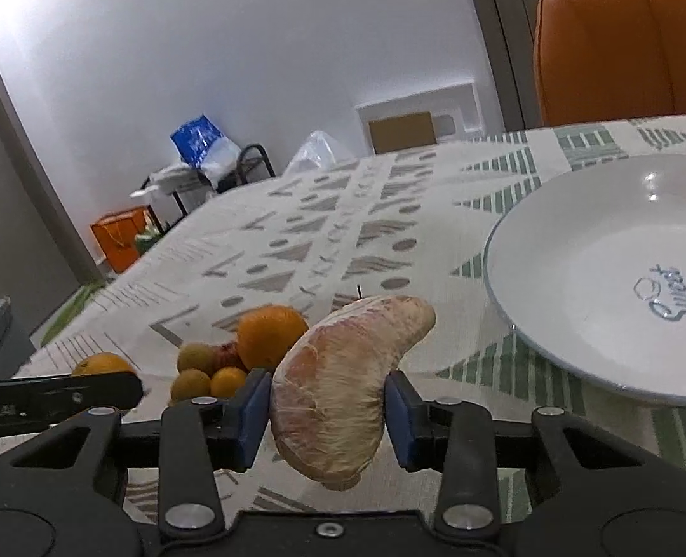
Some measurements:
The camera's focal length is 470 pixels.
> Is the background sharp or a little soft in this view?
A little soft
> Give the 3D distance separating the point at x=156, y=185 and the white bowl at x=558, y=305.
Approx. 2.06 m.
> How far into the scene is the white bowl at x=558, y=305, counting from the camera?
Approx. 0.23 m.
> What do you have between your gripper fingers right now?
A pale, peeled segment of citrus fruit is between my gripper fingers.
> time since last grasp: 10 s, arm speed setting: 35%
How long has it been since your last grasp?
10 seconds
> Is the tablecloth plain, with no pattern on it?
No, the tablecloth has a pattern of shapes and stripes.
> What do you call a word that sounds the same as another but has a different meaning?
It is called a homophone, like 'flour' and 'flower'.
